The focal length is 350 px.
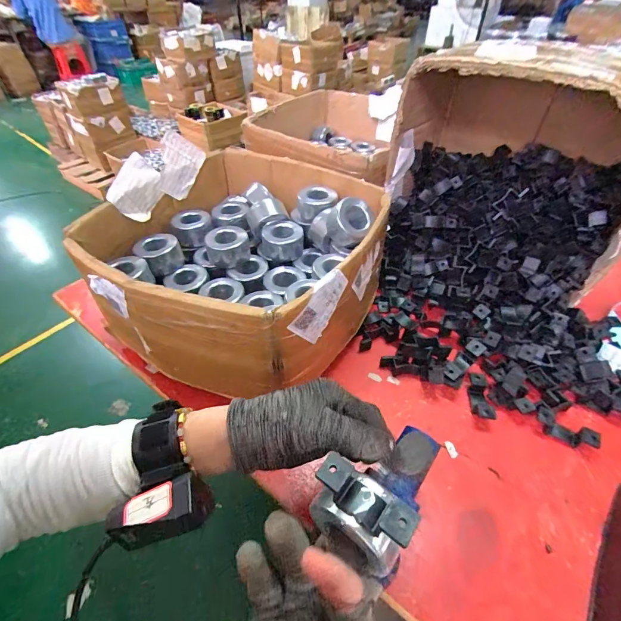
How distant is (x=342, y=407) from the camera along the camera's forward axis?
27.1 centimetres

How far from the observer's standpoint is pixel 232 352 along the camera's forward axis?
36.3 centimetres

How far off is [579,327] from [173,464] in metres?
0.537

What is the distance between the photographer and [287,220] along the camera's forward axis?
0.550m

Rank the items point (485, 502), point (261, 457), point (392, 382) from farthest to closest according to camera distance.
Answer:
1. point (392, 382)
2. point (485, 502)
3. point (261, 457)

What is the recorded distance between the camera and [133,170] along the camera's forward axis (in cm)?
49.7

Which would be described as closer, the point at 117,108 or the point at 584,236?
the point at 584,236

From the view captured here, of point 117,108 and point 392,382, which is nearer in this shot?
point 392,382

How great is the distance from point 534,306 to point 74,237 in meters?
0.611

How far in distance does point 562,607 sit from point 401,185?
616 millimetres

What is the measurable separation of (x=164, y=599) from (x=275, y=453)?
344 millimetres

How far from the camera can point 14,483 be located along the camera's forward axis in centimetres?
26.4

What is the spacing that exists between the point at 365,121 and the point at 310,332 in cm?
72.8

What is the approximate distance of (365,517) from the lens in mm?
216

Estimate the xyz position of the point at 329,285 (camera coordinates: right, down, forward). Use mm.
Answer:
(20, -25, 355)

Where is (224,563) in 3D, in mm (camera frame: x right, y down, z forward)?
(-116, 340, 466)

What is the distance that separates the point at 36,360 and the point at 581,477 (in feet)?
5.846

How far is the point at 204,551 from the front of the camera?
1.527 feet

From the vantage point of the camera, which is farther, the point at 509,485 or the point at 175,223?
the point at 175,223

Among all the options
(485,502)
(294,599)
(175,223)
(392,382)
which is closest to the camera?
(294,599)

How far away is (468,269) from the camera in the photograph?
54.3cm

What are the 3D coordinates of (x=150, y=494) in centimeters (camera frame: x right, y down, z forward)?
(-11.6, 13.3, 25.2)

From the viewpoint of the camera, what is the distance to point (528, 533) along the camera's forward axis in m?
0.344
